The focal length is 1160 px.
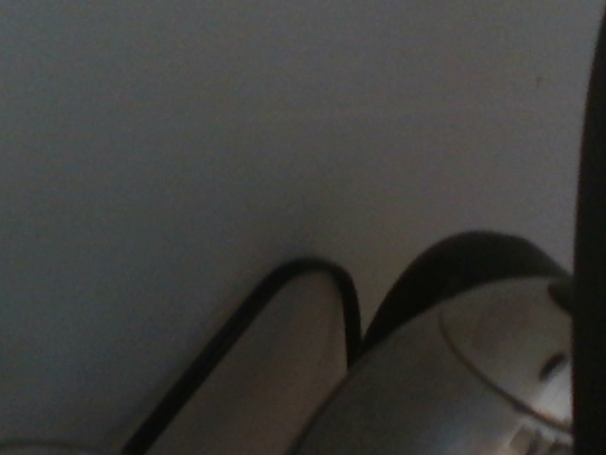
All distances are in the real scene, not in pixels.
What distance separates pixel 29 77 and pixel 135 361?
128 mm

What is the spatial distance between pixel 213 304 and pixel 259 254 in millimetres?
26

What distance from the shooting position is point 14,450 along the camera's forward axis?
0.298 metres

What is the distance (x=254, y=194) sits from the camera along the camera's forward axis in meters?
0.409

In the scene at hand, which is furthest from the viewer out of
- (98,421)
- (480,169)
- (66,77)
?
(480,169)

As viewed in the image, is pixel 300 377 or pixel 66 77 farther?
pixel 300 377

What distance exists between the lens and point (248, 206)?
40.9 cm

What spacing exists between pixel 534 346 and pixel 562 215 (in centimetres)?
35.1

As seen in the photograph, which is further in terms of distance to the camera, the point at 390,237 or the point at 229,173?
the point at 390,237

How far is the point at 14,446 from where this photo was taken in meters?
0.298

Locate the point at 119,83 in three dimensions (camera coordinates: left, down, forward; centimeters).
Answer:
(5.2, -4.0, 33.3)

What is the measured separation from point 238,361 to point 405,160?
0.109 m

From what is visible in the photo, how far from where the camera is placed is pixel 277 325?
46.3cm

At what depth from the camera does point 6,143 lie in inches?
12.26

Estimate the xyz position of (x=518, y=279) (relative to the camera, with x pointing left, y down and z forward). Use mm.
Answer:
(-63, 15, 338)

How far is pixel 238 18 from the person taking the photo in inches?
14.13

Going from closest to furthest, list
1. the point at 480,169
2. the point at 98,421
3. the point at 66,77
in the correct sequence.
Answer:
the point at 66,77 < the point at 98,421 < the point at 480,169

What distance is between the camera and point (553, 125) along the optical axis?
57.7 cm

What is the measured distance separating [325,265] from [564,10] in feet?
0.546

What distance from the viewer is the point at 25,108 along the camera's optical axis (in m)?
0.311

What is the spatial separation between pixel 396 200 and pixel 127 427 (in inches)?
5.95

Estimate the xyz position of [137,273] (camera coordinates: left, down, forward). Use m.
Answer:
(0.054, 0.015, 0.379)
